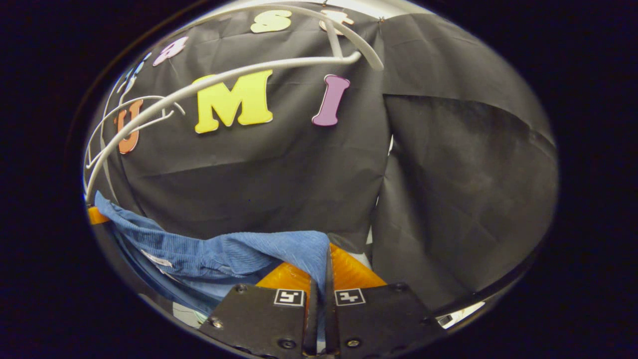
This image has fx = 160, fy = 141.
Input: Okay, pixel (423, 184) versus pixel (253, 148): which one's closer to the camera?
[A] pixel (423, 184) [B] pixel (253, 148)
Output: A
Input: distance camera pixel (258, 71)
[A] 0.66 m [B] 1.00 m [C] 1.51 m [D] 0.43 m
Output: D
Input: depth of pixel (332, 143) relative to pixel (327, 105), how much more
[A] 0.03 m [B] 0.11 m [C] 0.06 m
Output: B
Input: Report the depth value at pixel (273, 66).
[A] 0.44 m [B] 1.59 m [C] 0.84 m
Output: A
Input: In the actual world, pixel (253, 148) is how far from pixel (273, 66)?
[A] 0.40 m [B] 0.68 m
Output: A
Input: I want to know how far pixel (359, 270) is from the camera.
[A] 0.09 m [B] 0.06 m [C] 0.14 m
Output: A
